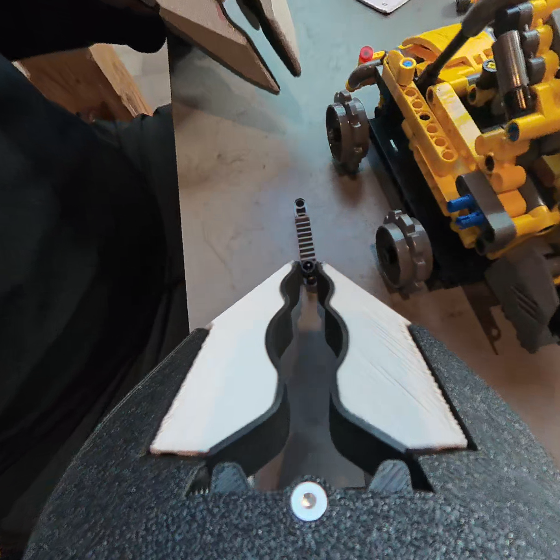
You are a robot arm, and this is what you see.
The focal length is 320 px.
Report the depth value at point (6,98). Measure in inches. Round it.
approximately 9 in
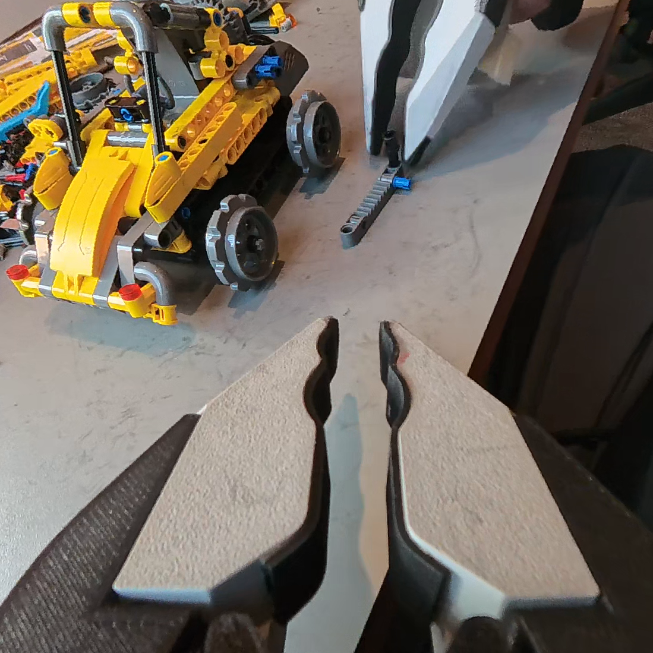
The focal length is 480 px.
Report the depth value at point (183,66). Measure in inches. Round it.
approximately 9 in
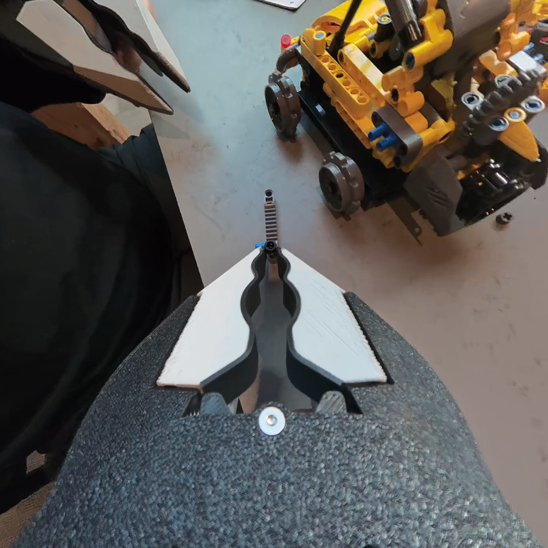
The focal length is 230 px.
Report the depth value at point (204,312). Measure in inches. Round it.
approximately 3 in
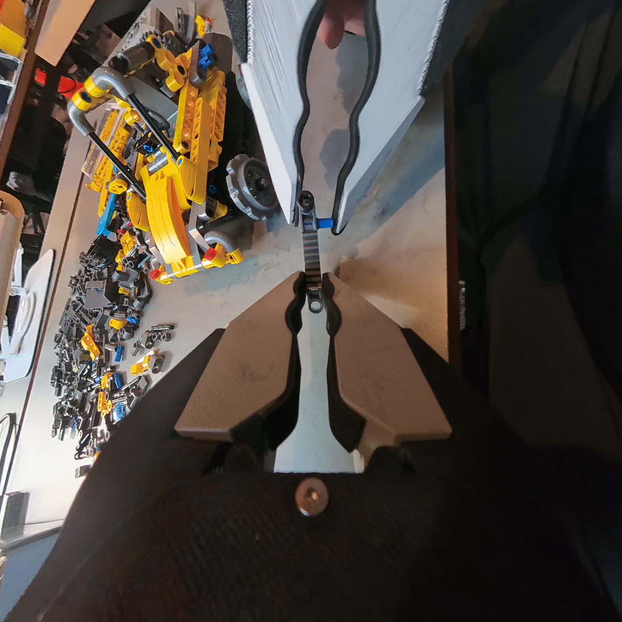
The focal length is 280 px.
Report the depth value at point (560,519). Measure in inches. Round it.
approximately 6 in
